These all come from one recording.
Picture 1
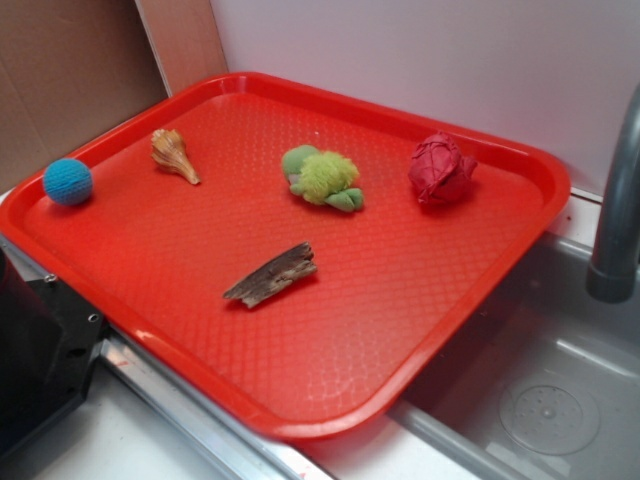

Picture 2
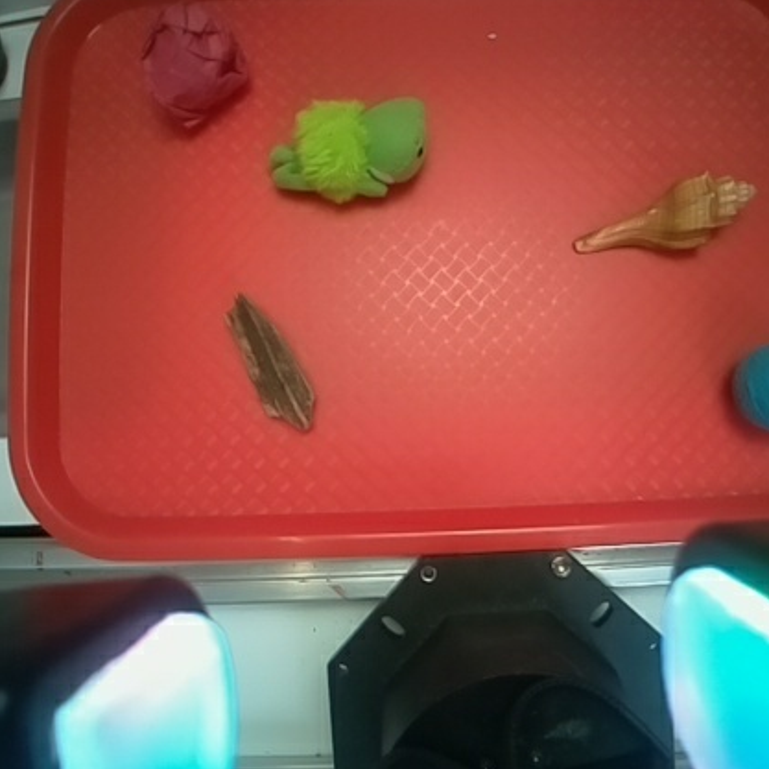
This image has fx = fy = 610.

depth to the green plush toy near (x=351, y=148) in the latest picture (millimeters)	258
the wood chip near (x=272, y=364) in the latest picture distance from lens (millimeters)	278
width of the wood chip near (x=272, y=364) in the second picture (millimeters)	24
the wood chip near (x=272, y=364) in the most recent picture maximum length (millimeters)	71
